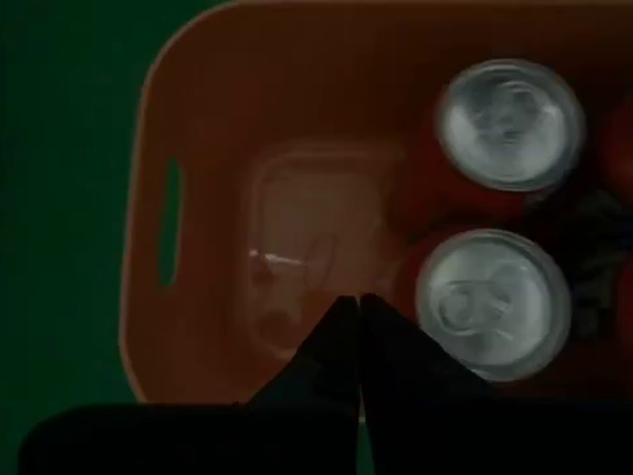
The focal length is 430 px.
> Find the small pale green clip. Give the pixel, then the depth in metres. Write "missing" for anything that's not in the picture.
missing
